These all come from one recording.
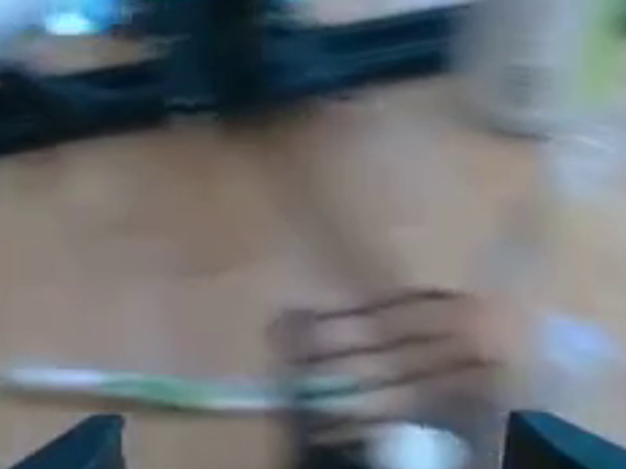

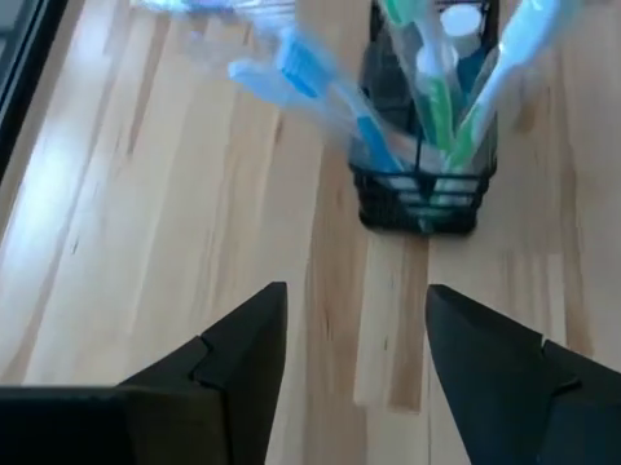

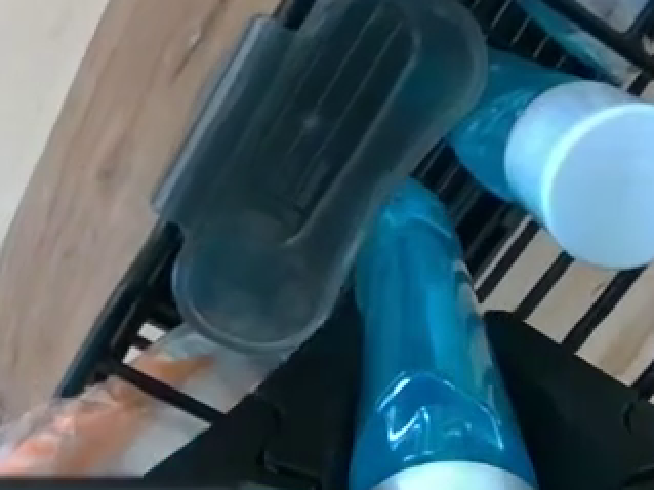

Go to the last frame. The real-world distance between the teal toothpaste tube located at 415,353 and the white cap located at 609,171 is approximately 3.4 cm.
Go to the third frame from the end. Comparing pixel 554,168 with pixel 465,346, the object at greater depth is pixel 554,168.
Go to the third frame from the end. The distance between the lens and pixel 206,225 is 55.4 cm.
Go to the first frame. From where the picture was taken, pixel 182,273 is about 51.9 cm away.
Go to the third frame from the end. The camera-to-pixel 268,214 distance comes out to 56.3 cm.
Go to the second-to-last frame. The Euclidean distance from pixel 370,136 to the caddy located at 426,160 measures 3.8 cm.
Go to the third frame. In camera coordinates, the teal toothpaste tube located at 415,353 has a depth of 8.3 cm.
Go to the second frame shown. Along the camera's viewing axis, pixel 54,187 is 39.7 cm out.
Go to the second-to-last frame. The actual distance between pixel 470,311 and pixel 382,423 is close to 21.4 cm.
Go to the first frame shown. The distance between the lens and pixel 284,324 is 48.1 cm.
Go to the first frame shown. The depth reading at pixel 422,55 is 69.5 cm.
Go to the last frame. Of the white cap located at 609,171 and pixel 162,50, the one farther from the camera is pixel 162,50.
